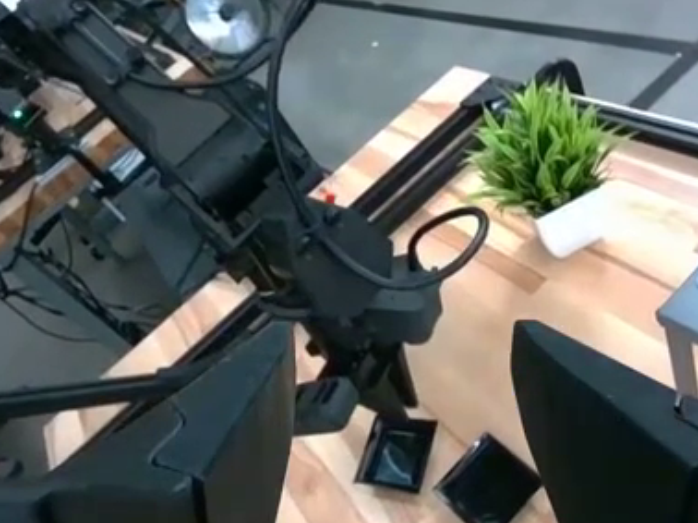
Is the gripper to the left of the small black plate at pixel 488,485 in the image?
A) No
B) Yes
B) Yes
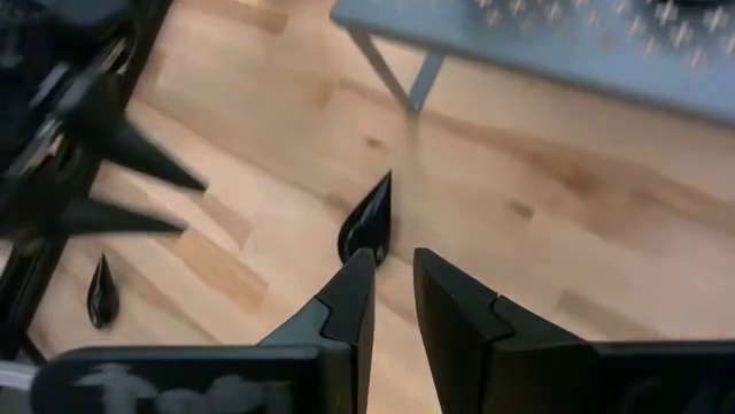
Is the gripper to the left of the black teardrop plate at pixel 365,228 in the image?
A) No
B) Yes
A) No
